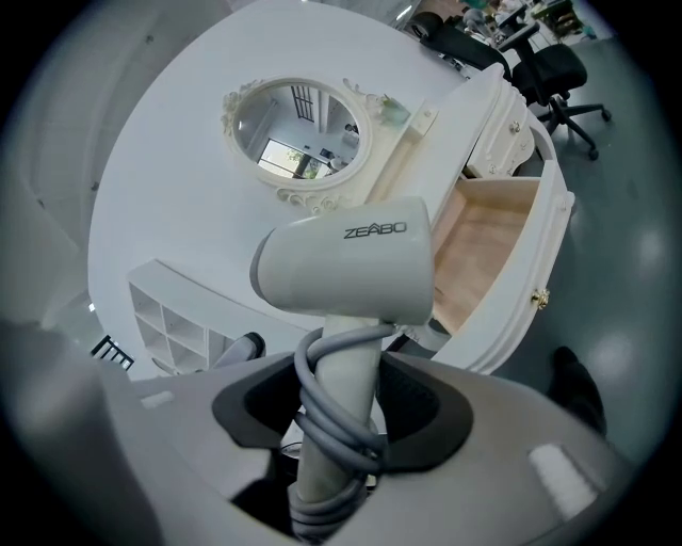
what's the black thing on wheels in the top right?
an office chair
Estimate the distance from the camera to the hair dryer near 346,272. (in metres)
The hair dryer near 346,272 has a depth from the camera of 0.083 m.
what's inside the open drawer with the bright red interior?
the inside is bare wood, not red
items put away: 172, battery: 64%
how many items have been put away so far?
172 items have been put away so far.
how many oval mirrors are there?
just one
